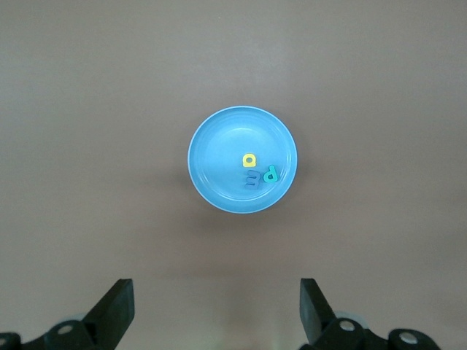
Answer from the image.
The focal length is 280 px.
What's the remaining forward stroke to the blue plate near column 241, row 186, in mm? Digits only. 376
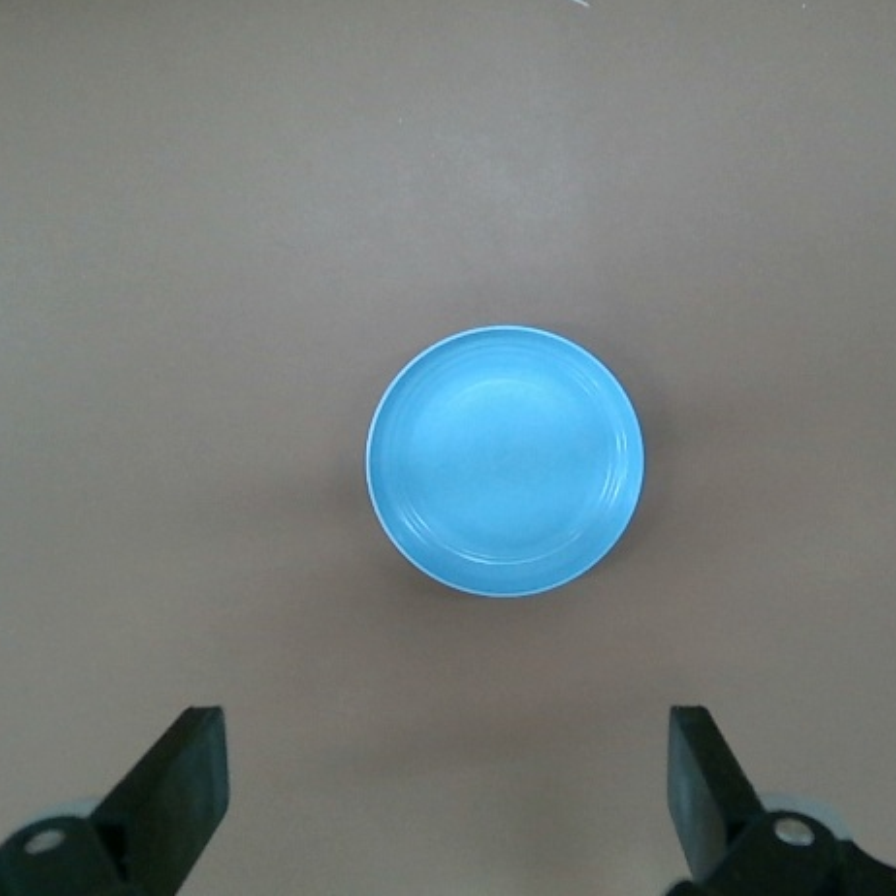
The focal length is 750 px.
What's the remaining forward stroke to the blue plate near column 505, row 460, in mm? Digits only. 393
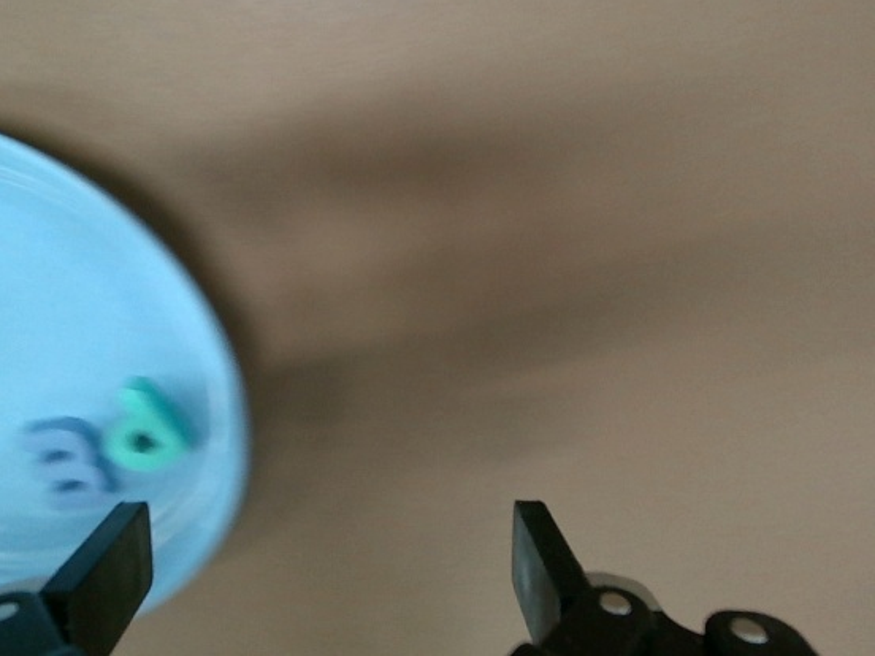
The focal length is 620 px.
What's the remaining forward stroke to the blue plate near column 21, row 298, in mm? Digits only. 42
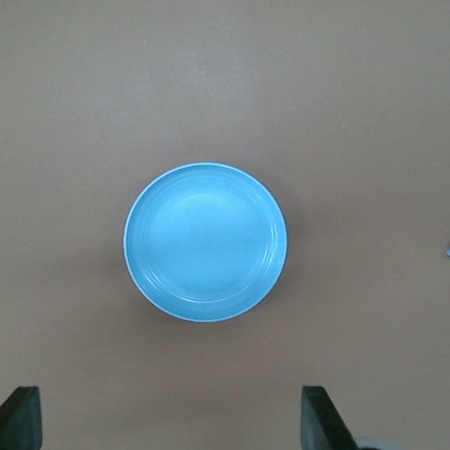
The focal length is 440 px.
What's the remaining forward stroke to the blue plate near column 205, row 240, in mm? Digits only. 394
